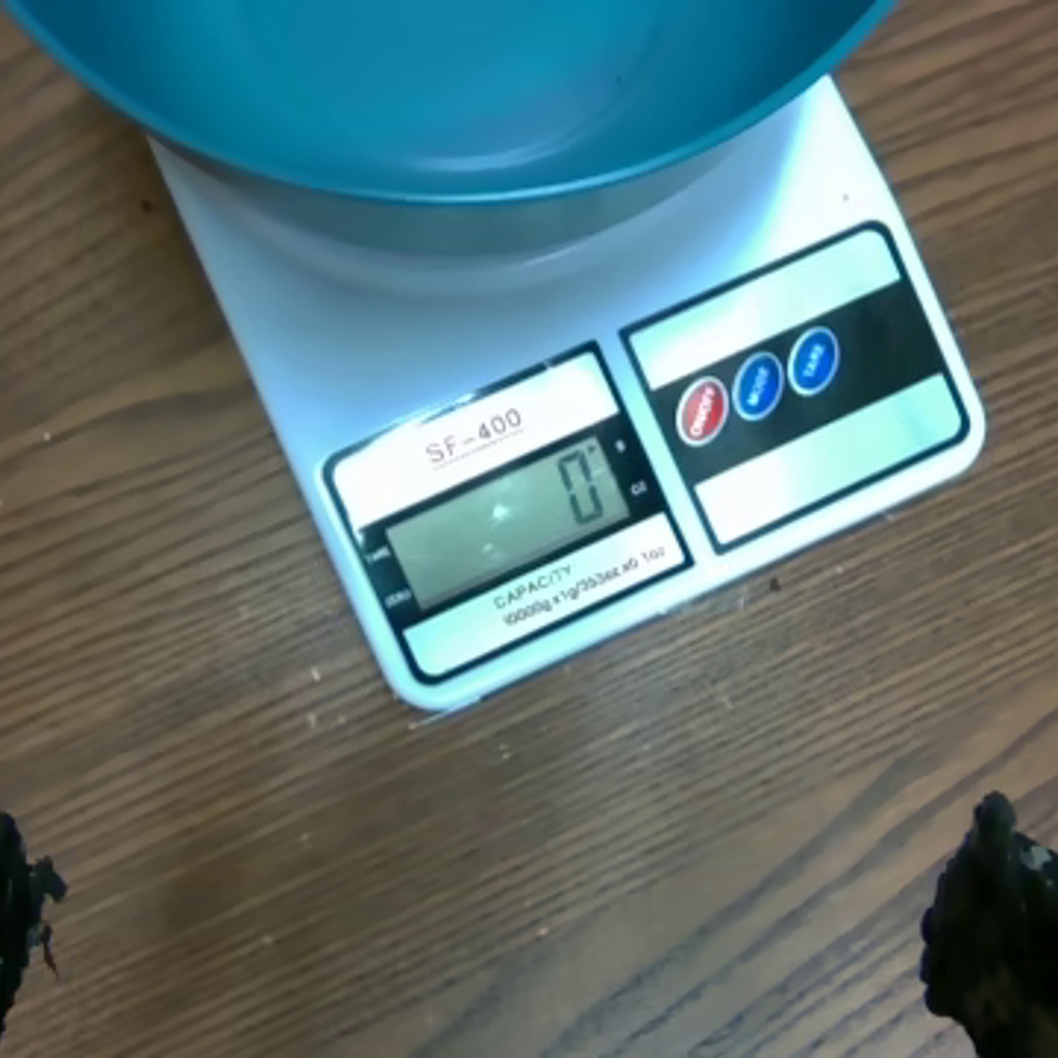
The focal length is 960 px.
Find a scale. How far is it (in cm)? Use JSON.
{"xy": [589, 421], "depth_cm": 21.4}
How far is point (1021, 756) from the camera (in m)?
0.229
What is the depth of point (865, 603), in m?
0.232
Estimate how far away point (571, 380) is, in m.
0.214
